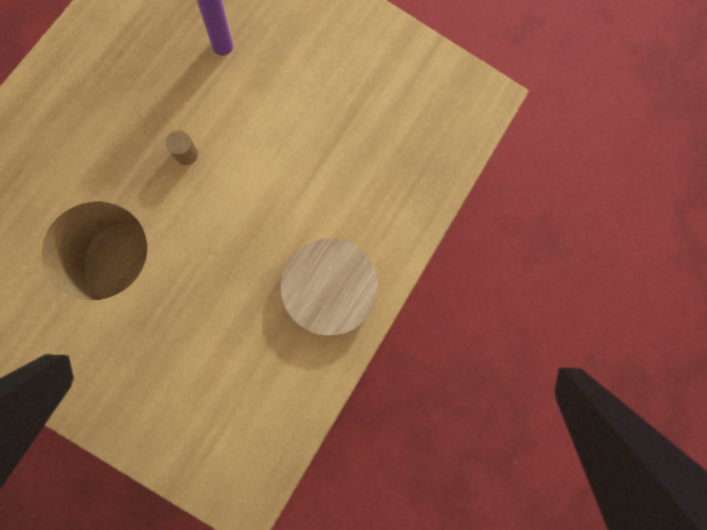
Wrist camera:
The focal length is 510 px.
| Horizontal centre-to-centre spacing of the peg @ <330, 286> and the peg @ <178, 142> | 0.062 meters |
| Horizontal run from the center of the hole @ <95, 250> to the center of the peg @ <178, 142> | 0.040 meters |
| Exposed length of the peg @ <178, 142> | 0.010 meters |
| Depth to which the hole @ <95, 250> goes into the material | 0.030 meters |
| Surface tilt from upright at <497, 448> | 90 deg |
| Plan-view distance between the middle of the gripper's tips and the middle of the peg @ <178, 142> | 0.075 meters |
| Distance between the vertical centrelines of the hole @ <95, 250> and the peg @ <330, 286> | 0.071 meters |
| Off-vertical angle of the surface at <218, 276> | 90 deg |
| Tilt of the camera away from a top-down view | 9 deg |
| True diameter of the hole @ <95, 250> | 0.030 meters |
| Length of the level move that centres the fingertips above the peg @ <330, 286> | 0.022 meters |
